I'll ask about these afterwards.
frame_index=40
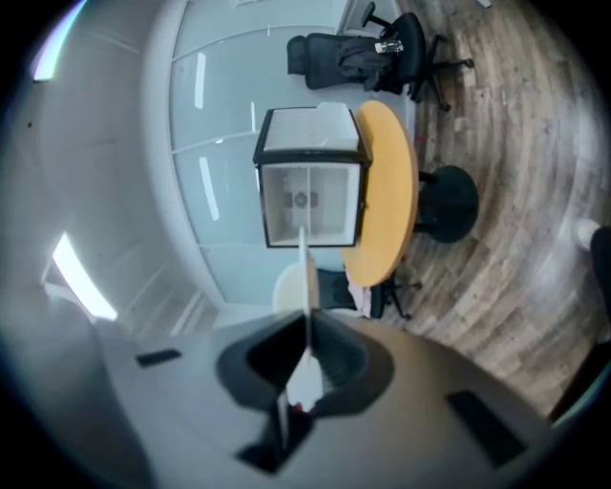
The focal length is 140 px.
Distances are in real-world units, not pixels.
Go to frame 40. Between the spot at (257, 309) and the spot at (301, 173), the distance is 205.3 centimetres.
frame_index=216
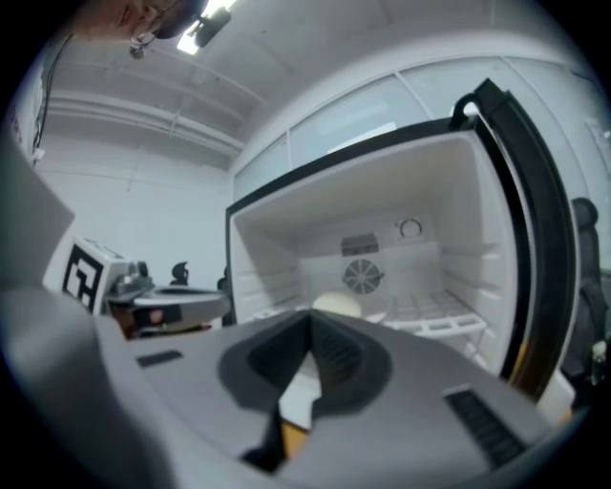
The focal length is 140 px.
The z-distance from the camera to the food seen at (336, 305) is 18.9 centimetres.
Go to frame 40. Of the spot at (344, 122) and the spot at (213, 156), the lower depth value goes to the spot at (344, 122).
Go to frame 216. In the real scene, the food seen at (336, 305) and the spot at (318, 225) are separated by 21.3 centimetres, point to point.
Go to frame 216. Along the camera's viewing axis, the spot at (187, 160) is 149.3 centimetres out.
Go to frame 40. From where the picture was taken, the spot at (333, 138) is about 45.3 centimetres away.
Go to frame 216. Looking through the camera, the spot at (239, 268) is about 24.8 centimetres away.
